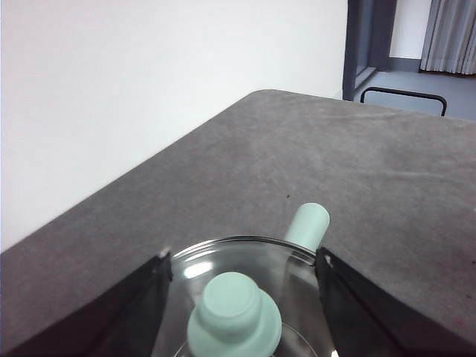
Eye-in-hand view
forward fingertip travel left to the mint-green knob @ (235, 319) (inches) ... 1
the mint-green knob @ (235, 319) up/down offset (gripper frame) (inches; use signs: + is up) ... -2
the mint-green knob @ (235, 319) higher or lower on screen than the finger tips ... lower
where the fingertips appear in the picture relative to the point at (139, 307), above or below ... above
